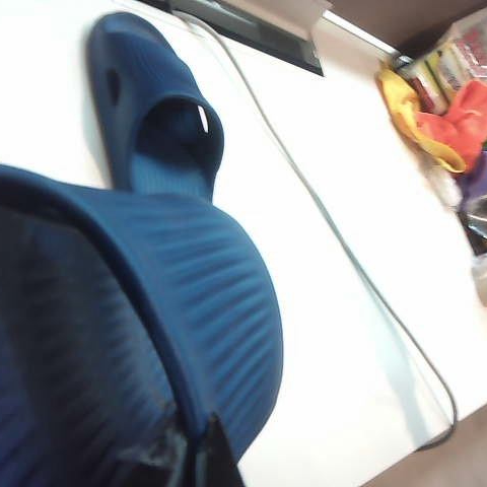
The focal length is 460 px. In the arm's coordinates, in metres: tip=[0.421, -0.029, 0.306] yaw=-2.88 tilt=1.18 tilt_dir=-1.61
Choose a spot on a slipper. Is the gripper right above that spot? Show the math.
Slipper: pixel (160, 127)
Spot straight below the gripper: (193, 429)
Error right in the picture ≈ 0.073 m, ignoring height (the point only appears left of the landing spot because of the viewpoint)
Error up in the picture ≈ 0.322 m
Picture right, in the arm's axes = (cos(yaw), sin(yaw)) = (cos(-2.88), sin(-2.88)) = (-0.966, -0.259)
Picture up, in the arm's axes = (-sin(yaw), cos(yaw)) = (0.259, -0.966)
Move = error right * picture right + error up * picture up = 0.073 * (-0.966, -0.259) + 0.322 * (0.259, -0.966) = (0.013, -0.330) m
New position = tip + move = (0.421, -0.029) + (0.013, -0.330) = (0.434, -0.359) m
Length of the move = sqrt(0.013^2 + (-0.330)^2) = 0.330 m
Lined up (within 0.02 m)? 0.330 >= 0.02, so no
